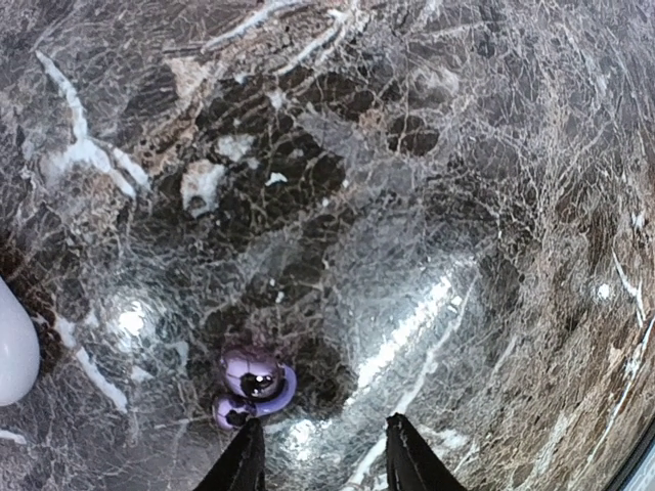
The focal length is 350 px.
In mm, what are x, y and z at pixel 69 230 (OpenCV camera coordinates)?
(-78, -5, 91)

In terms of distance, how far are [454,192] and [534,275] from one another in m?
0.052

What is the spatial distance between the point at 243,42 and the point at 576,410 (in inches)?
9.04

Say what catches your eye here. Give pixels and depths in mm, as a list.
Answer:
- marble bench [481, 205]: 118 mm
- loose earbud [253, 382]: 94 mm

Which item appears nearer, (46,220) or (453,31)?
(46,220)

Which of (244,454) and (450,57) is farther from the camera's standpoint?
(450,57)

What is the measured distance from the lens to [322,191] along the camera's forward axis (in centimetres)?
10.6

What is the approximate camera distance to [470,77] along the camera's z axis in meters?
0.114

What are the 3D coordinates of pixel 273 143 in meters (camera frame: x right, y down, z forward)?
(-0.014, -0.031, 0.102)

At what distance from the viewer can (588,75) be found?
130 millimetres

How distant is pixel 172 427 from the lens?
10.1 cm

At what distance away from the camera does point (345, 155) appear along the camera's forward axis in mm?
107

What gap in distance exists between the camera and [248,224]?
102 millimetres

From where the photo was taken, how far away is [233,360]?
96mm

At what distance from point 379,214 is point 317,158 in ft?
0.086

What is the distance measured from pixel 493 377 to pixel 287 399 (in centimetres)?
8.5

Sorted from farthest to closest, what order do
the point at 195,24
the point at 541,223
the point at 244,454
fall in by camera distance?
the point at 541,223, the point at 195,24, the point at 244,454

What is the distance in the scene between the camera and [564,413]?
0.138 m
